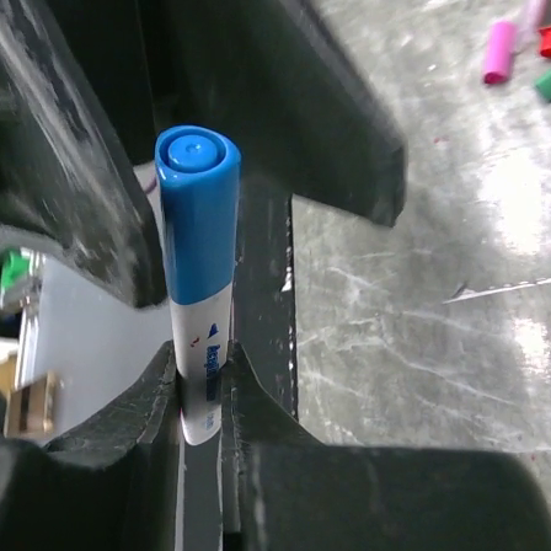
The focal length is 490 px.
<question>What distance separates the red pen from the camera?</question>
<answer>Approximately 241 mm.</answer>
<question>what is distance of the blue pen cap @ [199, 162] to the camera</question>
<answer>Approximately 66 mm.</answer>
<question>How wide does the hand have to open to take the blue pen cap @ [199, 162]?</question>
<answer>Maybe 12 mm.</answer>
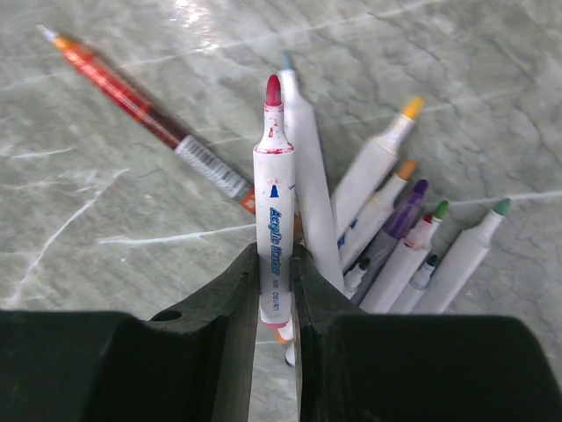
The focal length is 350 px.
<question>What distance separates the marker pen @ [378, 157] from the camera?</question>
<answer>Approximately 131 mm.</answer>
<question>How wide does the hand have to open to take the marker pen @ [378, 157]?</question>
<answer>Maybe 13 mm.</answer>
